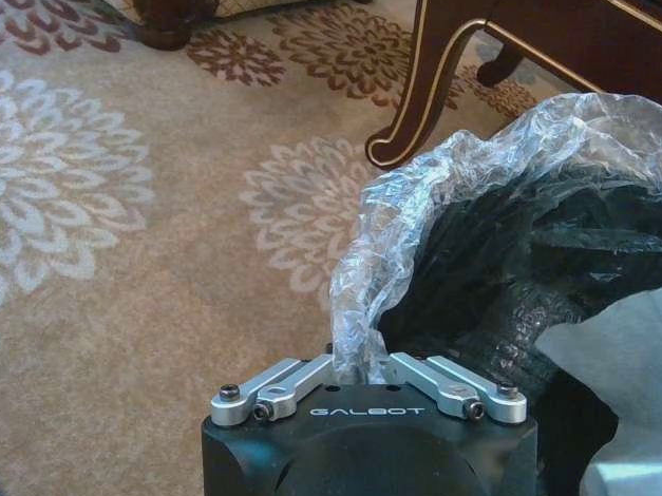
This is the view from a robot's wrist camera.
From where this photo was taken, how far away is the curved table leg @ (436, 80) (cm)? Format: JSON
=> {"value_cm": 70.2}
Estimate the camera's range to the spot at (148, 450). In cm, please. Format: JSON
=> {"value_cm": 41.7}
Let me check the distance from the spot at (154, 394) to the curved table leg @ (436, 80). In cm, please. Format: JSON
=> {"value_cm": 62.9}
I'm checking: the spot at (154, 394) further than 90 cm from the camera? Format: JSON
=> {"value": false}
